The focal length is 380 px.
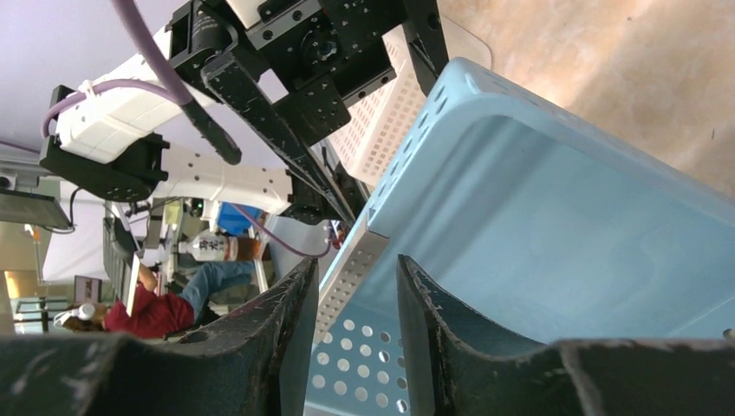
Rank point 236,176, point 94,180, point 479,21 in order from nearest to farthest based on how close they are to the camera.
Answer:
point 94,180, point 479,21, point 236,176

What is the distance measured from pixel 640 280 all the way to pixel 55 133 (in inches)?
21.33

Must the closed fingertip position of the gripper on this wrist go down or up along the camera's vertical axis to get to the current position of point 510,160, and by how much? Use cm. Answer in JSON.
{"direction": "up", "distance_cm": 4.5}

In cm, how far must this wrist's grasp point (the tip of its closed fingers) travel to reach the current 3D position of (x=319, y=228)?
68.7

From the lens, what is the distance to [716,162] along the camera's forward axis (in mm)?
277

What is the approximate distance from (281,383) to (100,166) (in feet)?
1.466

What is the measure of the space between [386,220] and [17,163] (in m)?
0.919

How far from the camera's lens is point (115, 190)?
0.448 meters

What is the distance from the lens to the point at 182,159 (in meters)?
0.502

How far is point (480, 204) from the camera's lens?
20.1 cm

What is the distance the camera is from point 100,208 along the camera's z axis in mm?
879

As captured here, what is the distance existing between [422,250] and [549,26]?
1.072 ft

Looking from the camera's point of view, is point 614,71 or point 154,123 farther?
point 154,123

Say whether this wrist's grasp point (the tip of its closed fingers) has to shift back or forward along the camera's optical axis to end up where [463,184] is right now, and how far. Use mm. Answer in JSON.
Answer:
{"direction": "forward", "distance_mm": 45}

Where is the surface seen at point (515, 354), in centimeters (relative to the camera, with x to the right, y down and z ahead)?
(2.5, 2.4, 6.2)

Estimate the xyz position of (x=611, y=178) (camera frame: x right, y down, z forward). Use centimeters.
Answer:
(11.6, -1.6, 17.7)

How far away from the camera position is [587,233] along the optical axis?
0.658 feet

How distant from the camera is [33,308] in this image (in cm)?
389.2

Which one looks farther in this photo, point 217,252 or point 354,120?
point 217,252

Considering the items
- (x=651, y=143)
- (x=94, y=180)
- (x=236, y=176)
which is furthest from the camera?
(x=236, y=176)

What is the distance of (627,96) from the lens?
0.330 metres

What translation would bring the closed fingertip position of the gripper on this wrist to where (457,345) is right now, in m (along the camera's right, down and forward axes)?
(0.020, 0.003, -0.084)

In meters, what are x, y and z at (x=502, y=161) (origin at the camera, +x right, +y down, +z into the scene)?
(0.066, -0.024, 0.183)

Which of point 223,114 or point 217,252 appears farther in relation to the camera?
point 217,252

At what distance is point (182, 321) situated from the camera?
2.646 metres

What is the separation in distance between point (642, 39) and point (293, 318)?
390 mm

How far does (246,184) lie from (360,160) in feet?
0.584
